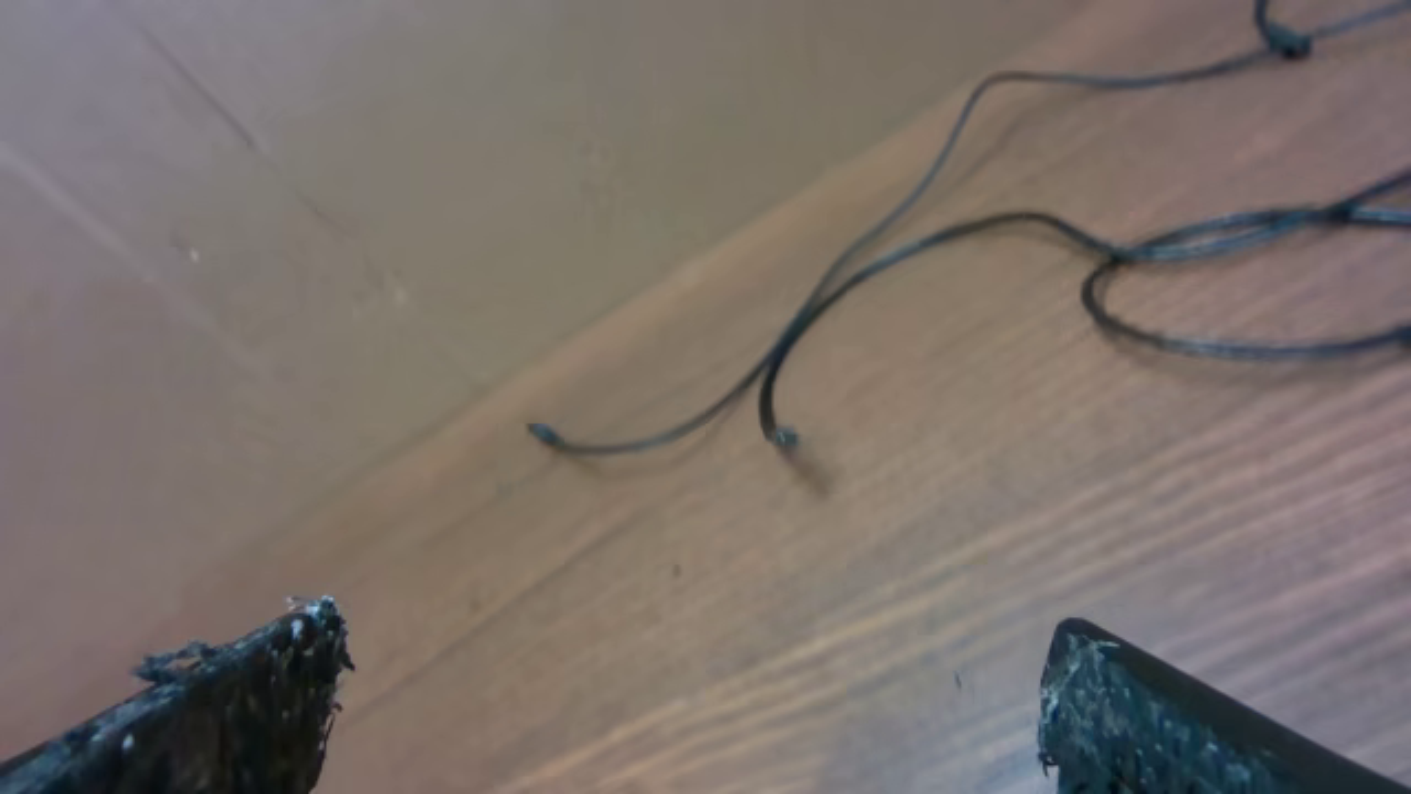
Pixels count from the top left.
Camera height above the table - 230 mm.
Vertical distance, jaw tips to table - 156 mm.
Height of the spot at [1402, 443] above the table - 0 mm.
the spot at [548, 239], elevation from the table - 76 mm.
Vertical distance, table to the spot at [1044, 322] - 0 mm.
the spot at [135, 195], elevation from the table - 268 mm.
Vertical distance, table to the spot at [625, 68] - 145 mm.
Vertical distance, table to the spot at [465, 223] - 122 mm.
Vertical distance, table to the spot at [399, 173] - 177 mm.
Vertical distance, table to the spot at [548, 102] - 157 mm.
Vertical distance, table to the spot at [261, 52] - 286 mm.
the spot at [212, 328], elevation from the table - 169 mm.
